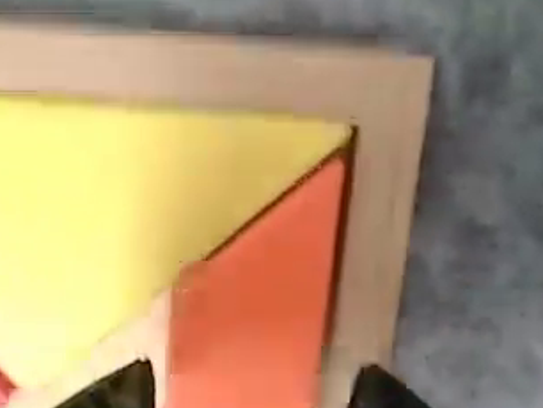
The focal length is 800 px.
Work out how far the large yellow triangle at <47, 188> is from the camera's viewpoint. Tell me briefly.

Somewhere near 127 mm.

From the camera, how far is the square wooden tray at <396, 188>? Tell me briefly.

Roughly 129 mm from the viewpoint.

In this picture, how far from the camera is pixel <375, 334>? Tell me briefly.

That's 134 mm.

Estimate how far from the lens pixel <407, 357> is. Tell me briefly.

It's 142 mm away.

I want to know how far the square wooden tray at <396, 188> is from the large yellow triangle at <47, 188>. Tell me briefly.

~56 mm

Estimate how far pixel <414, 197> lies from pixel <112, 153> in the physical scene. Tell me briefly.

~51 mm

